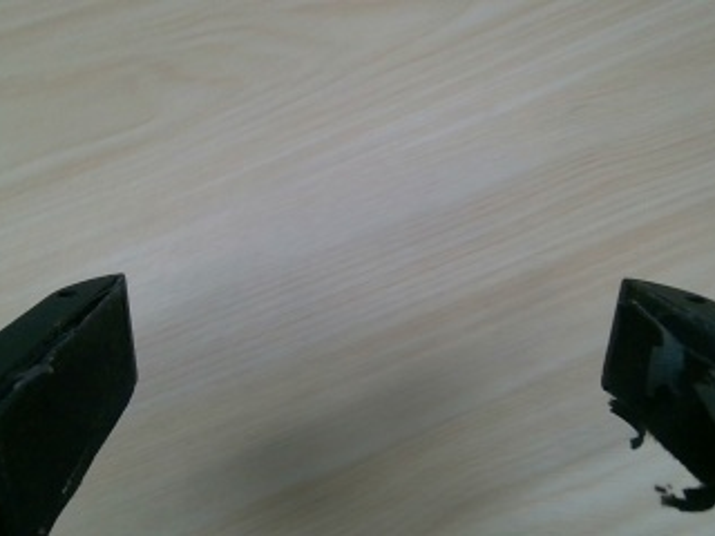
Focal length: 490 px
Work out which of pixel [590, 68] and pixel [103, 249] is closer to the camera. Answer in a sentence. Pixel [103, 249] is nearer the lens.
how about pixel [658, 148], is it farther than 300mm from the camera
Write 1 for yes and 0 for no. 0
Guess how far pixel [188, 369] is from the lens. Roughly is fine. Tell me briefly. Looks like 135mm.
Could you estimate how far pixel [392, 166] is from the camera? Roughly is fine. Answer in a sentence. It's roughly 159mm from the lens.
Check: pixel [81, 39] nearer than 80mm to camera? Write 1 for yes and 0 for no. 0
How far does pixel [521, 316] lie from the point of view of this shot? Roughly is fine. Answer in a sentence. It's 144mm away.
